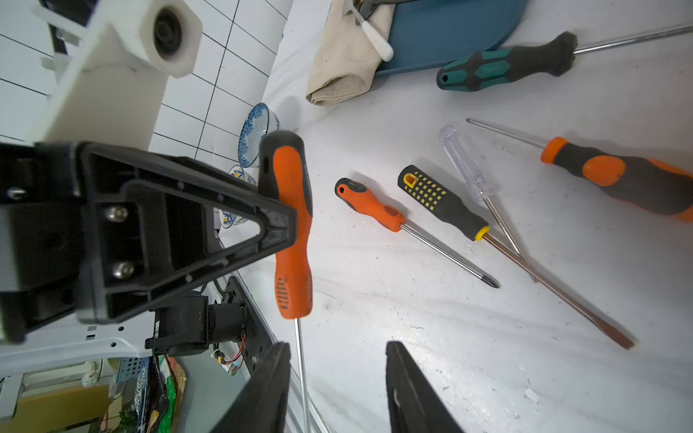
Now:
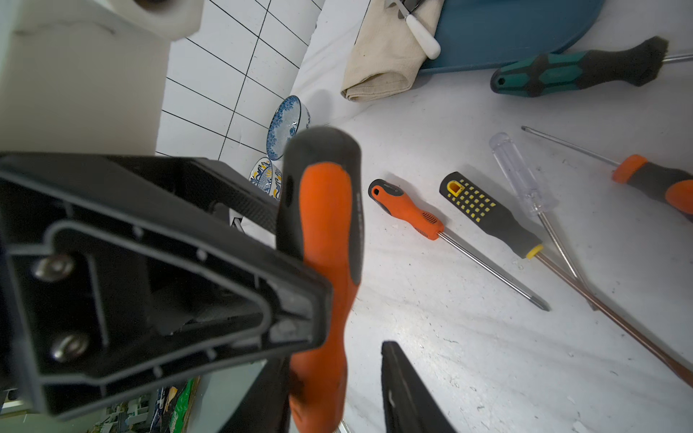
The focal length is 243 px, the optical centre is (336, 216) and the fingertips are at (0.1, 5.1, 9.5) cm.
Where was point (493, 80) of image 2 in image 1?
[439, 77]
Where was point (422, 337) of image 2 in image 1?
[392, 327]
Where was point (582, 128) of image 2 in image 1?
[515, 117]
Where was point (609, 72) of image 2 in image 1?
[532, 65]
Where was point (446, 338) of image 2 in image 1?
[413, 325]
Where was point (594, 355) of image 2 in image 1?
[538, 325]
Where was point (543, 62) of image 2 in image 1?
[478, 59]
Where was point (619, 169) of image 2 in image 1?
[545, 151]
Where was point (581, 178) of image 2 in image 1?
[518, 162]
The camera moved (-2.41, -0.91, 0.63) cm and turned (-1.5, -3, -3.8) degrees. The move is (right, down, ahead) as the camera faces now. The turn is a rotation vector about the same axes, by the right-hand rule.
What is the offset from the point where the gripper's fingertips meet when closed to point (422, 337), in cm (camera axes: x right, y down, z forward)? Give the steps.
Same point in image 1: (392, 327)
Lens distortion: small
Corrected for the turn = (392, 327) rotated by (1.5, 3, 3.8) degrees = (397, 325)
Shift in x = 397 - 422 = -25 px
Pixels from centre = 397 - 336 = 61 px
Depth = (focal length × move right - pixels from centre × move ahead) / shift = (243 × (-2.41) - 61 × 0.63) / (-25) = (-585.63 - 38.43) / (-25) = -624.06 / (-25) = 25.0 cm
Right of the camera ≈ 8.9 cm
Down from the camera ≈ 11.7 cm
From the fingertips = (right, down, depth) - fingertips = (8.9, 11.7, 25.0) - (0.1, 5.1, 9.5) = (8.8, 6.6, 15.5) cm
Is that point where the fingertips would close? no
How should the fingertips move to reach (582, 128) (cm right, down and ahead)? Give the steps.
Same point in image 1: (515, 117)
Lens distortion: small
Corrected for the turn = (515, 117) rotated by (1.5, 3, 3.8) degrees = (544, 118)
Shift in x = 544 - 582 = -38 px
Pixels from centre = 544 - 336 = 208 px
Depth = (focal length × move right - pixels from centre × move ahead) / shift = (243 × (-2.41) - 208 × 0.63) / (-38) = (-585.63 - 131.04) / (-38) = -716.67 / (-38) = 18.9 cm
Right of the camera ≈ 19.3 cm
Down from the camera ≈ -6.4 cm
From the fingertips = (right, down, depth) - fingertips = (19.3, -6.4, 18.9) - (0.1, 5.1, 9.5) = (19.2, -11.5, 9.4) cm
Is that point where the fingertips would close? no
